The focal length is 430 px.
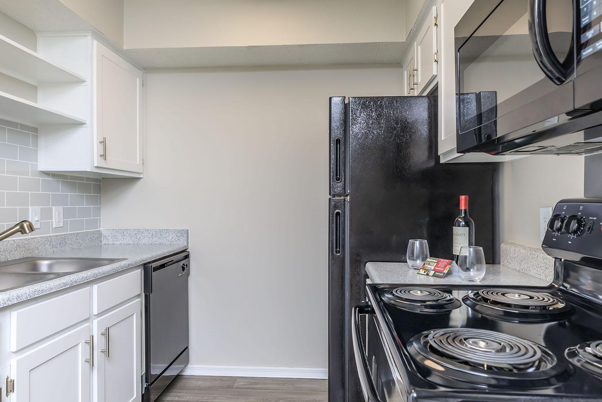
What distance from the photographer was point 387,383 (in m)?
0.92

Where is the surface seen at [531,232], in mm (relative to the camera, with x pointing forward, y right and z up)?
(1659, 881, -120)

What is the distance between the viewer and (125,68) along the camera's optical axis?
2.75 meters

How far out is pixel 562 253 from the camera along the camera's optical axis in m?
1.17

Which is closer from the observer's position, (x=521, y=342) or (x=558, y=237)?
(x=521, y=342)

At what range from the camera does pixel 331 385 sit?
206 centimetres

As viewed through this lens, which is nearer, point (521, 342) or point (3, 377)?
point (521, 342)

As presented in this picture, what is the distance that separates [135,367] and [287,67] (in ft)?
6.84

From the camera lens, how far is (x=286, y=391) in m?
2.67

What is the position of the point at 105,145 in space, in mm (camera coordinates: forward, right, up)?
(2475, -1139, 321)

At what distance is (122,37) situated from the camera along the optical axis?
264 centimetres

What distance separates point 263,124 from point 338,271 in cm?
133

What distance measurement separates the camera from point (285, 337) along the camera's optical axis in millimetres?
2949

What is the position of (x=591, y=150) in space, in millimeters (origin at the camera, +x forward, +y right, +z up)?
(1140, 759, 133)

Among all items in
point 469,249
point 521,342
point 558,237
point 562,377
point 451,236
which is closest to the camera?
point 562,377

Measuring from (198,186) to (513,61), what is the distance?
2.39 meters

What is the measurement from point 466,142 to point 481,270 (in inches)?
18.8

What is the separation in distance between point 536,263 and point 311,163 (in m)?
1.67

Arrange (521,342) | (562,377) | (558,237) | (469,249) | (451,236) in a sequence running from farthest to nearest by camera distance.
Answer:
(451,236) → (469,249) → (558,237) → (521,342) → (562,377)

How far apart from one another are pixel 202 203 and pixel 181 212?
0.17 meters

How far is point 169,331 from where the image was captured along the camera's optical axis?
2.59 metres

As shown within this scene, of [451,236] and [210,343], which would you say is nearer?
[451,236]

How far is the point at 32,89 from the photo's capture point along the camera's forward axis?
92.9 inches
